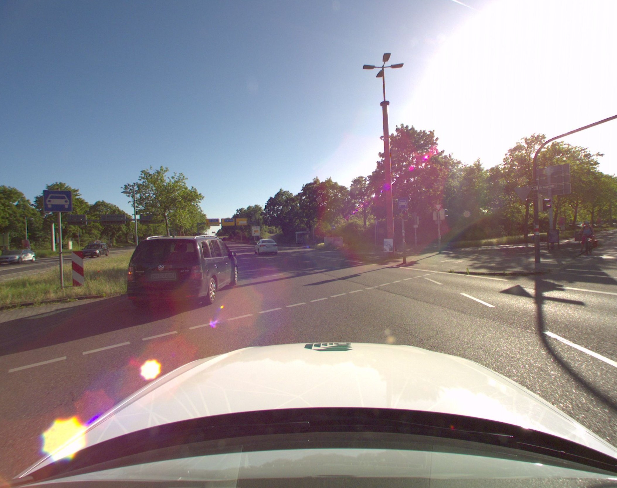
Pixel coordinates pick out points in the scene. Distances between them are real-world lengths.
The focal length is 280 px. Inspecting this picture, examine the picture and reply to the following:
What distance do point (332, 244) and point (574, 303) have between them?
26.8 metres

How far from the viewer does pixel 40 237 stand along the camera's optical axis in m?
62.8

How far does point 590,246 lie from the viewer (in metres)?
14.4

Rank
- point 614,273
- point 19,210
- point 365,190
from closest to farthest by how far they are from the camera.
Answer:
point 614,273
point 365,190
point 19,210

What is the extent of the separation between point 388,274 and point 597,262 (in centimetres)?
876

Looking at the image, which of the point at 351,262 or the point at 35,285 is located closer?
the point at 35,285

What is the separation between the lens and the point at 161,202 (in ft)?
121

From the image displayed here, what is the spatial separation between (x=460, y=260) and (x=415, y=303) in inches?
381

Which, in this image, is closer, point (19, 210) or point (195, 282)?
point (195, 282)

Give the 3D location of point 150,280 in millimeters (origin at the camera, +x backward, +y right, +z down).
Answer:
(-5650, -3007, 689)

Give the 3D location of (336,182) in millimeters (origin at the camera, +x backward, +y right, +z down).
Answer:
(-48469, 4886, -10388)

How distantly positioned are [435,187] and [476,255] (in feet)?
60.4

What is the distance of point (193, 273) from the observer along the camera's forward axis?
19.3 feet

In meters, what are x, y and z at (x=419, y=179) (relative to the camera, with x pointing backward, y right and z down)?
(-29.36, 11.88, -6.72)

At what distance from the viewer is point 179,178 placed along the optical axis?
128ft

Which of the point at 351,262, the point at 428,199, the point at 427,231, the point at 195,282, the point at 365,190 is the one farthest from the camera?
the point at 365,190

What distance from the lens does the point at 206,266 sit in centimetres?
649

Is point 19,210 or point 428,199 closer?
point 428,199

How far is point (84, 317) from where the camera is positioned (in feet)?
20.6

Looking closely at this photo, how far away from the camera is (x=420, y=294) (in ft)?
22.8

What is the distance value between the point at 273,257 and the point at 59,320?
51.9ft

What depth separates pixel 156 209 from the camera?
1414 inches

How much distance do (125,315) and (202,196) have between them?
132ft
